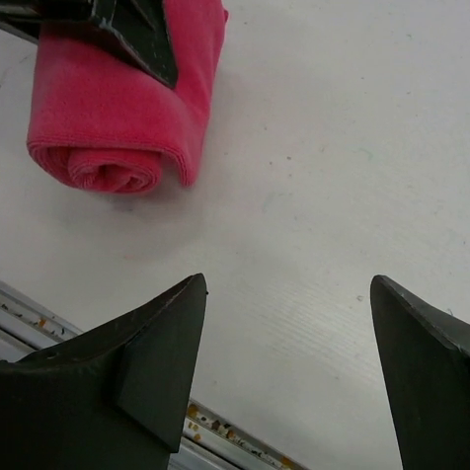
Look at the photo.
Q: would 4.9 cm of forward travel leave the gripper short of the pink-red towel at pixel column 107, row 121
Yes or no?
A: yes
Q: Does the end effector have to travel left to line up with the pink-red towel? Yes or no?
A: yes
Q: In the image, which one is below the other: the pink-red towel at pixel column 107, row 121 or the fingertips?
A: the fingertips
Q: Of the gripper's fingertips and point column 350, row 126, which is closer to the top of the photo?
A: point column 350, row 126
